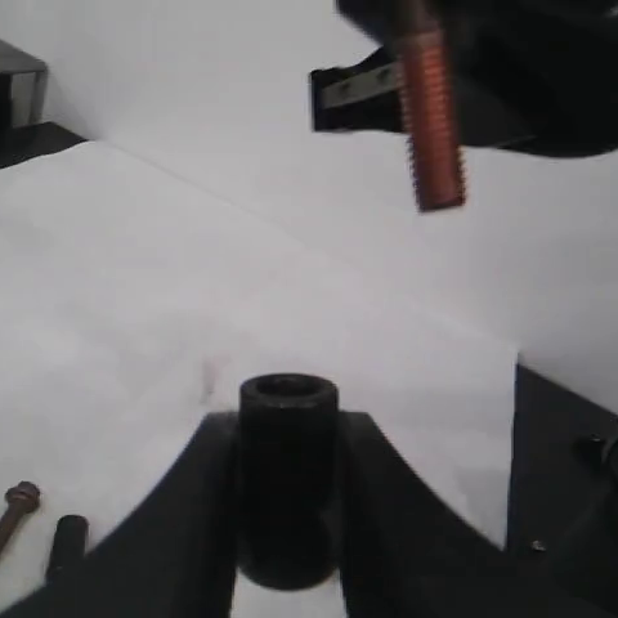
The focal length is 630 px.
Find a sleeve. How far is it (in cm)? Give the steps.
Location: (290, 426)
Opposite edges: (288, 374), (288, 590)
Size in pixels = 590 - 374 = 216 px
Real size ≈ 3.5 cm
Depth = focal length · real size / size in pixels = 630 · 3.5 / 216 = 10.2 cm
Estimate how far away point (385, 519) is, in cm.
8.0
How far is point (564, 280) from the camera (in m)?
0.65
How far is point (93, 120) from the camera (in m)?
0.81
